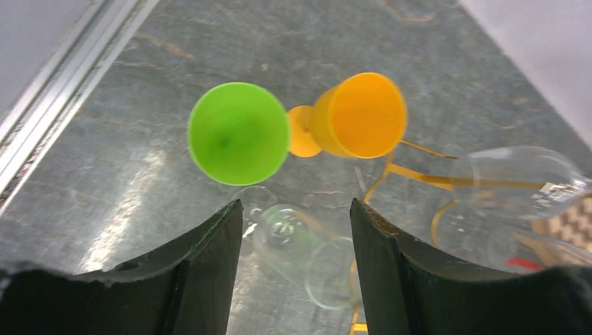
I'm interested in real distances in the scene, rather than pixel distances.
est. distance point column 439, row 206 to point column 540, row 105: 13.6 inches
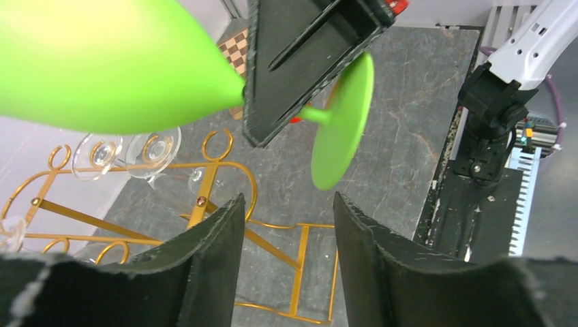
est. distance point column 332, row 121 to point column 226, row 89: 2.1 inches
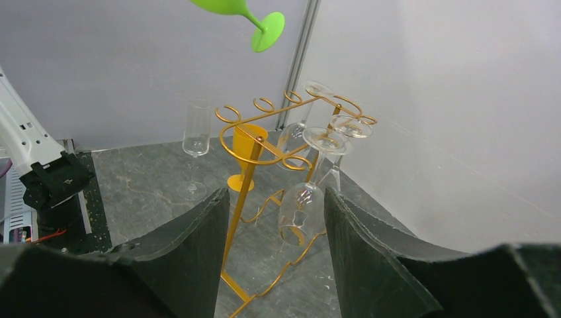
est. distance point column 149, row 22 to point column 151, row 224: 20.1 inches
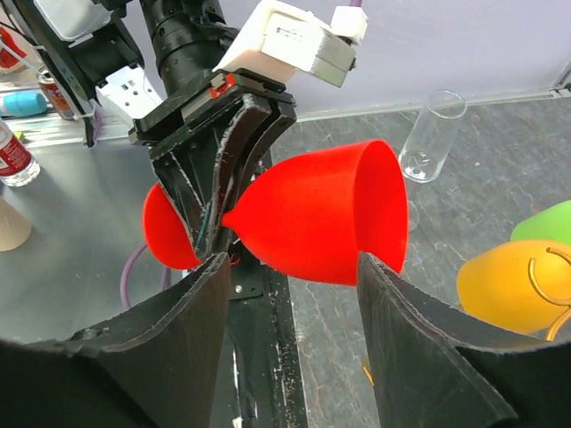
est. distance point column 245, row 85 to point column 324, row 269: 4.7 inches
